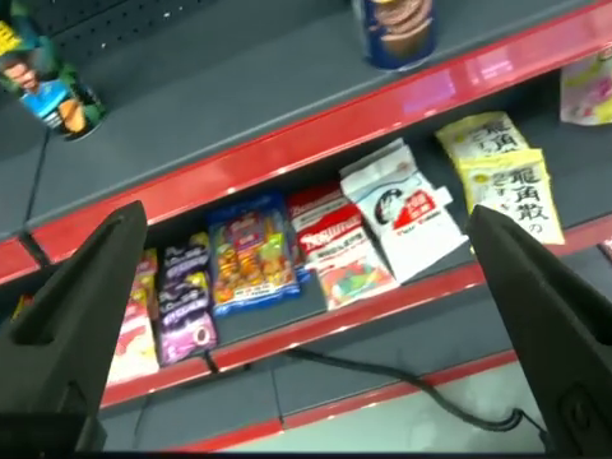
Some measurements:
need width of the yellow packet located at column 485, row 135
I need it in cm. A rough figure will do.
The yellow packet located at column 485, row 135: about 13 centimeters.
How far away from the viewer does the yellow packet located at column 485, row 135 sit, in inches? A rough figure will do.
Roughly 31 inches from the viewpoint.
